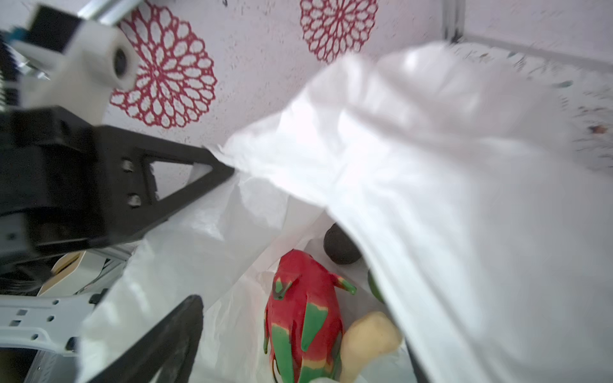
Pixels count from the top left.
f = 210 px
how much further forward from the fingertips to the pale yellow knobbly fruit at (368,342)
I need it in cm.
Around 6.2 centimeters.

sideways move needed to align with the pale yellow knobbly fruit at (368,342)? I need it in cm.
Right 6.5 centimeters.

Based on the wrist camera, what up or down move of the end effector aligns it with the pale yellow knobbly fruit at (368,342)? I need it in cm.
Down 13.7 centimeters.

